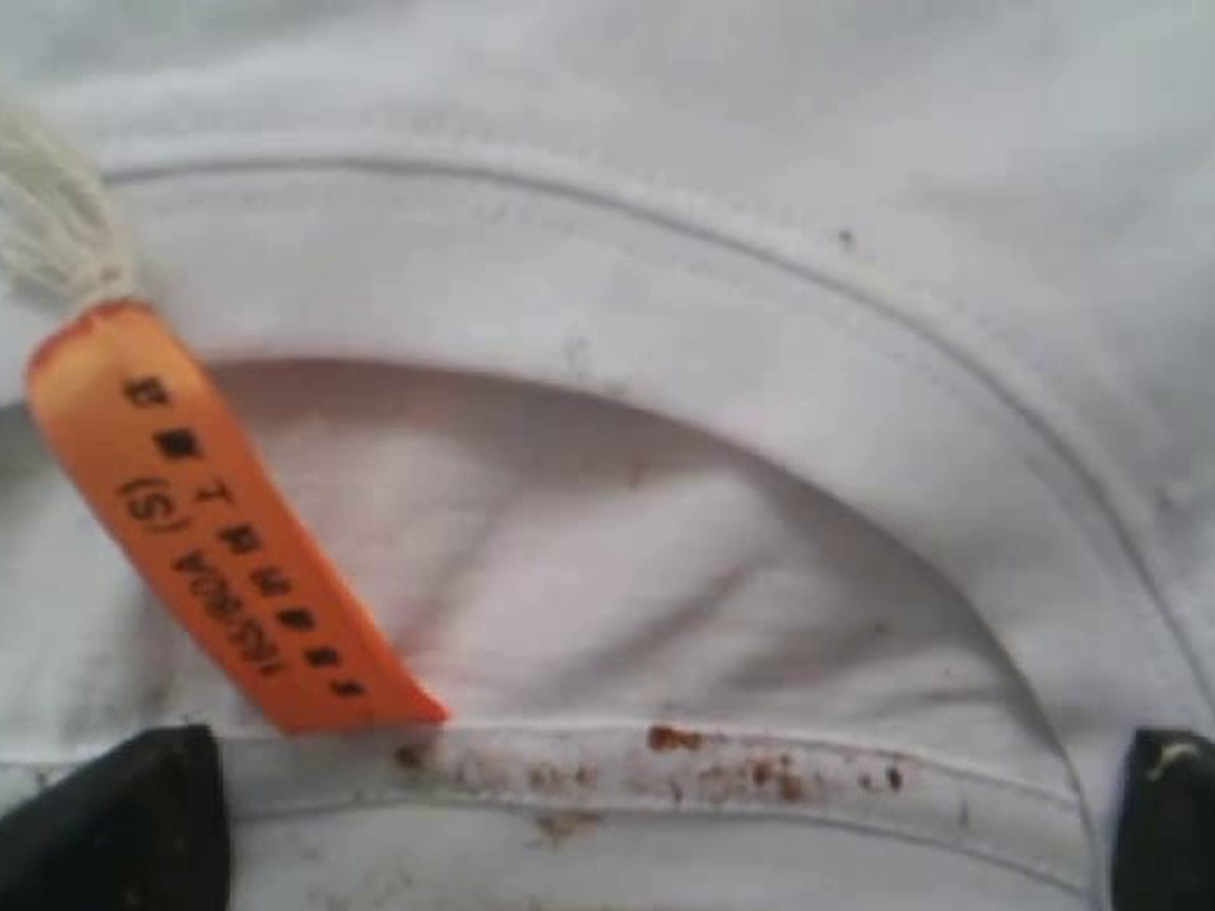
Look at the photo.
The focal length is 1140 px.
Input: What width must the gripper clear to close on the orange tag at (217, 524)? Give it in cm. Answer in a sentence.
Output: Width-wise, the orange tag at (217, 524) comes in at 1.4 cm.
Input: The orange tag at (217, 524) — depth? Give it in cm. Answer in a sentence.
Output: Along the camera's viewing axis, the orange tag at (217, 524) is 10.2 cm out.
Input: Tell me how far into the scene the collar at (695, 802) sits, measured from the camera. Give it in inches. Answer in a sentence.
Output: The distance from the camera to the collar at (695, 802) is 4.9 in.
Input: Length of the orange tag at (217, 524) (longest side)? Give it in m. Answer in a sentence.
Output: End to end, the orange tag at (217, 524) spans about 0.046 m.
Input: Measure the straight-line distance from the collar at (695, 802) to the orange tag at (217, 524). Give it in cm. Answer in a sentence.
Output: The segment joining the collar at (695, 802) and the orange tag at (217, 524) has a length of 5.7 cm.
